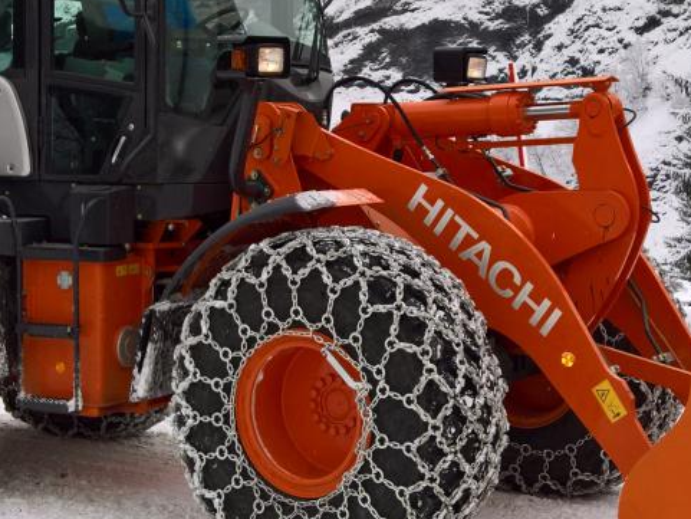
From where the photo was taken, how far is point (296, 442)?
4989 millimetres

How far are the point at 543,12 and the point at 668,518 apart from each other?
4967 centimetres

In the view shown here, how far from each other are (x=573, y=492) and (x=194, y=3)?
2.56 meters

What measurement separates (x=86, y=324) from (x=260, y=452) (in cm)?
97

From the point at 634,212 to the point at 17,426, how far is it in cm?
360

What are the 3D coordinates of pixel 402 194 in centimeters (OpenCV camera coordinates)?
(21, -24, 503)

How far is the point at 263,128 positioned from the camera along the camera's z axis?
5295 millimetres

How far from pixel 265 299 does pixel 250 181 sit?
0.71 metres

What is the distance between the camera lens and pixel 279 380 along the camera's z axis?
16.3ft

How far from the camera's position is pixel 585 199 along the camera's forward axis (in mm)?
5266

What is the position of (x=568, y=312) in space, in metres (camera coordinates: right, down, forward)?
(0.74, 0.17, 4.59)

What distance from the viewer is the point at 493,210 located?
4843 mm

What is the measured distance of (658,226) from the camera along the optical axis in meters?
31.5

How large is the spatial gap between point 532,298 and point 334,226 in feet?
2.49

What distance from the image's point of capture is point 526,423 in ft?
19.0

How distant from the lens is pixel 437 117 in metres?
5.67

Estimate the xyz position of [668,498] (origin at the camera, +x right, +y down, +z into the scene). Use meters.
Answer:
(0.96, 0.70, 4.16)

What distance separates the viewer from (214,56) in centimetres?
536
